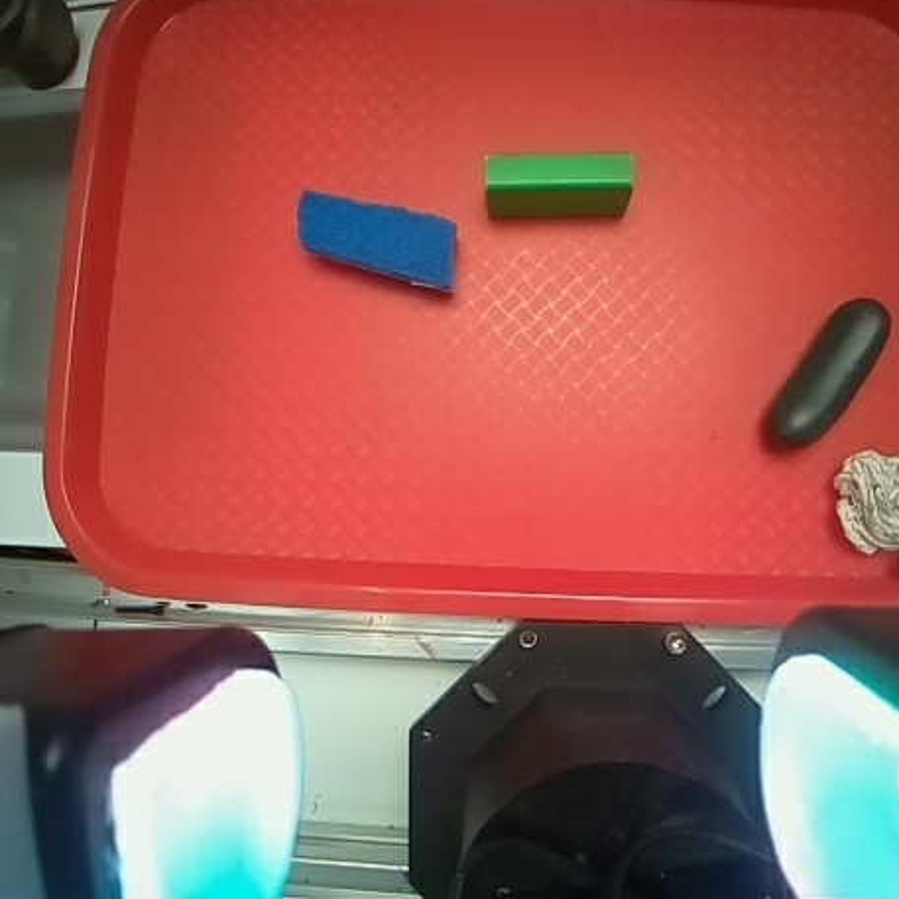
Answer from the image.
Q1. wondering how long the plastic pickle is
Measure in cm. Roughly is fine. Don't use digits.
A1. seven centimetres

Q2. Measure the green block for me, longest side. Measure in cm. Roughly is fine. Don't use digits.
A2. six centimetres

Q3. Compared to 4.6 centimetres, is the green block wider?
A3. no

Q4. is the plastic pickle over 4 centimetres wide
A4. no

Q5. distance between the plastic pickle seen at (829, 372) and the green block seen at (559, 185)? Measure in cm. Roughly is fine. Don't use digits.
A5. thirteen centimetres

